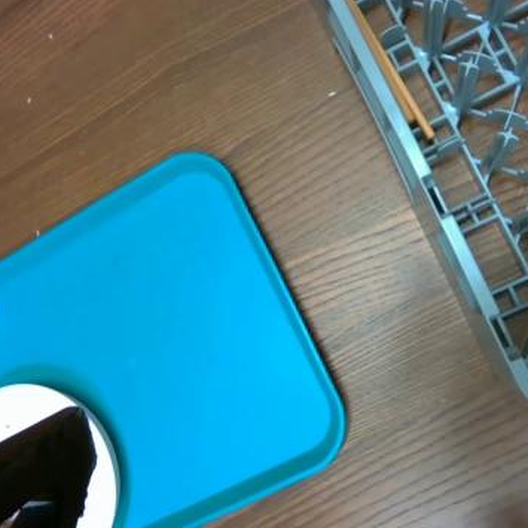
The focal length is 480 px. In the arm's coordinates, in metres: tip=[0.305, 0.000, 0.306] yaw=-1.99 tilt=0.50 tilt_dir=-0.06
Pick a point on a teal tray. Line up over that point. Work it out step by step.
Teal tray: pixel (149, 322)
Spot straight below the gripper: (394, 315)
Error right in the image ≈ -0.227 m
Error up in the image ≈ -0.012 m
Image right, in the arm's axes = (cos(yaw), sin(yaw)) = (cos(-1.99), sin(-1.99)) = (-0.407, -0.913)
Image up, in the arm's axes = (-sin(yaw), cos(yaw)) = (0.913, -0.407)
Move = error right × image right + error up × image up = -0.227 × (-0.407, -0.913) + (-0.012) × (0.913, -0.407) = (0.081, 0.212) m
Target = tip + move = (0.305, 0.000) + (0.081, 0.212) = (0.386, 0.212) m
Distance to move = √(0.081² + 0.212²) = 0.227 m
Lined up before moving (within 0.02 m)? 0.227 ≥ 0.02, so no
